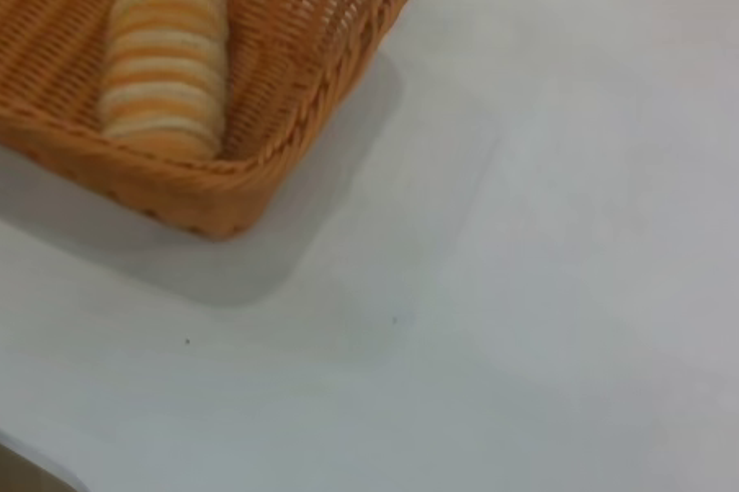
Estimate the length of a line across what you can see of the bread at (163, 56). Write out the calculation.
Actual size ≈ 6.0 cm
Opposite edges: (106, 53), (225, 60)
Apparent size = √((225 − 106)² + (60 − 53)²) = 119 px
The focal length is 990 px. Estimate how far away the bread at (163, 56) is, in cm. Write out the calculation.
Distance from the camera = focal length × actual size / apparent size = 990 × 6.0 / 119 = 49.9 cm
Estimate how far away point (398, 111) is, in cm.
55.6
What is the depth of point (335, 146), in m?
0.54
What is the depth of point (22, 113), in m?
0.44
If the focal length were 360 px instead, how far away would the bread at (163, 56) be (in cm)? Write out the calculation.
Distance from the camera = focal length × actual size / apparent size = 360 × 6.0 / 119 = 18.2 cm
